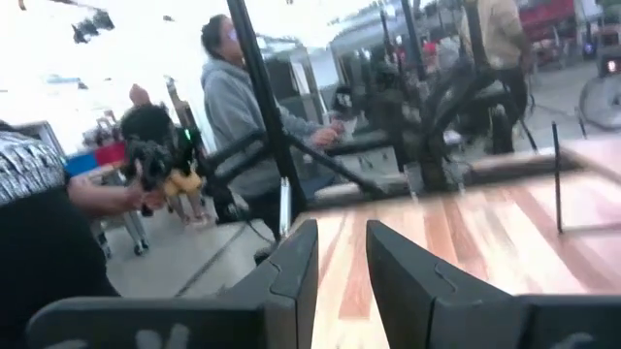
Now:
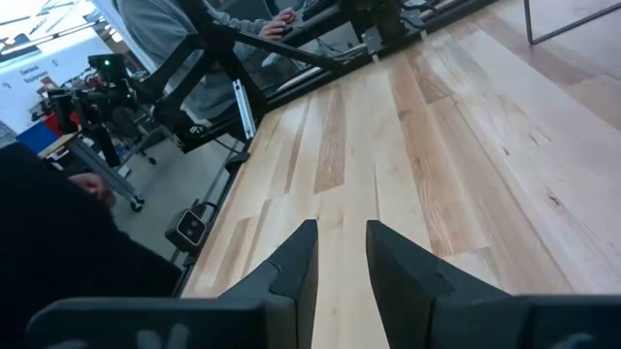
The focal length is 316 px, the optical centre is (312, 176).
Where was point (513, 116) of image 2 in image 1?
hidden
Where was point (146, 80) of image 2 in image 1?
[210, 158]
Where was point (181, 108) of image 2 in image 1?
[228, 186]
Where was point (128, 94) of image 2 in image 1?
[188, 161]
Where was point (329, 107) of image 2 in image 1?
[364, 228]
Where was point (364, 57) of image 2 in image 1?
[403, 191]
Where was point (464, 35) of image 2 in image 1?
[498, 201]
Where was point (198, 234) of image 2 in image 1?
hidden
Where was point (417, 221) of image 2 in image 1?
out of view
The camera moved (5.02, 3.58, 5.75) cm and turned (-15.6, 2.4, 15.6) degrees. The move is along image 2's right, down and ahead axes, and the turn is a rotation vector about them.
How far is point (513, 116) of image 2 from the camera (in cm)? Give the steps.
In image 1: hidden, so can't triangulate
Depth by eye ≈ 34.5 cm
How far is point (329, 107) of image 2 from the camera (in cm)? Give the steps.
In image 1: (364, 228)
Lens distortion: small
Without the rotation = (364, 228) rotated by (15.6, -2.4, -15.6) degrees = (351, 128)
Disparity in x = 351 - 329 = 22 px
Pixels from centre = 351 - 312 = 39 px
Depth = (focal length × move right - pixels from centre × move ahead) / disparity = (316 × 5.02 - 39 × 5.75) / 22 = (1586.32 - 224.25) / 22 = 1362.07 / 22 = 61.9 cm
